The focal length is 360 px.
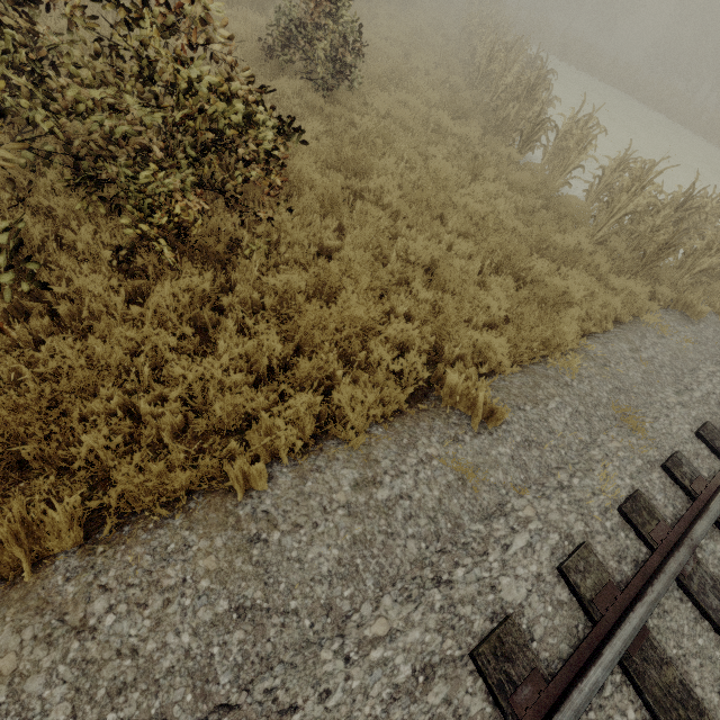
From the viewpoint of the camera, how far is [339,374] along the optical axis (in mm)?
3748

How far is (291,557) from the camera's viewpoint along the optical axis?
2492mm

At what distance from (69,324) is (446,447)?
12.6 feet

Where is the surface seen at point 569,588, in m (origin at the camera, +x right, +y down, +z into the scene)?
(1.63, 1.78, 2.79)

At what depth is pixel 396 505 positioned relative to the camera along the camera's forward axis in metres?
2.93

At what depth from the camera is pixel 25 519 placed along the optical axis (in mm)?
2531

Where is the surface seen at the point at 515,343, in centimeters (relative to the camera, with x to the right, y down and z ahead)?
(218, -23, 504)

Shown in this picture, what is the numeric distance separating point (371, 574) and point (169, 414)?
2130 millimetres

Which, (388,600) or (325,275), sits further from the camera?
(325,275)

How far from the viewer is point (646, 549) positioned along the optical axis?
323 cm

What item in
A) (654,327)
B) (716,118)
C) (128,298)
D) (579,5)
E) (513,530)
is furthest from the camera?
(579,5)

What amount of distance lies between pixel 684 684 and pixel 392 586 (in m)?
2.21

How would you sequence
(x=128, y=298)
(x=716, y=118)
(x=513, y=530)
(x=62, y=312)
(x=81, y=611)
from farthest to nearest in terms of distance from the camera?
(x=716, y=118), (x=128, y=298), (x=62, y=312), (x=513, y=530), (x=81, y=611)

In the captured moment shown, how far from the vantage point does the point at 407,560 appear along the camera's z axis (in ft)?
8.88

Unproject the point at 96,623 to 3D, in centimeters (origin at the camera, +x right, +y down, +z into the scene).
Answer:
(-148, 148, 202)

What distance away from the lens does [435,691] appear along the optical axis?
218 centimetres

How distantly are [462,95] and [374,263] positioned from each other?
34.2 ft

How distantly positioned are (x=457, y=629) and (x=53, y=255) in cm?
481

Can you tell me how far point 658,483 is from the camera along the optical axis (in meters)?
3.76

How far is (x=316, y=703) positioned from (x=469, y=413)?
2.63 m

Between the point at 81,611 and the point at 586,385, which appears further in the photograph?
the point at 586,385

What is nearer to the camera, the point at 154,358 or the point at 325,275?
the point at 154,358
